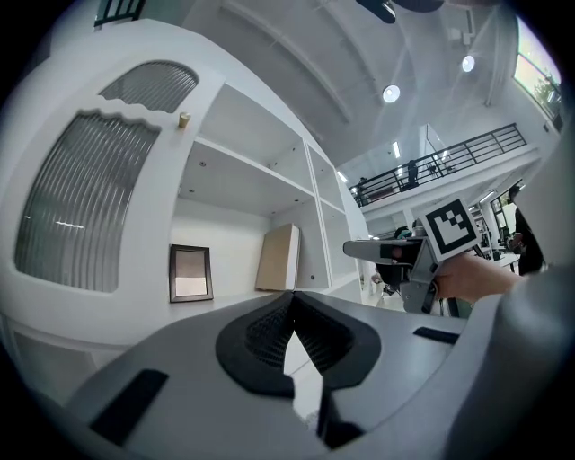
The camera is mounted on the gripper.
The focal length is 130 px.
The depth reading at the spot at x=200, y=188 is 13 inches.
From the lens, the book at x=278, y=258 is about 17 inches away.
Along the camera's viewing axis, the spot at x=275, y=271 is 16 inches out.
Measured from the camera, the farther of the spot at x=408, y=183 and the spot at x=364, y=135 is the spot at x=408, y=183.
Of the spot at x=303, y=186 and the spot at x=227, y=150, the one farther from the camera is the spot at x=303, y=186.
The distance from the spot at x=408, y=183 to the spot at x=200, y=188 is 238 inches.
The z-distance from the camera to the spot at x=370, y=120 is 113 inches.
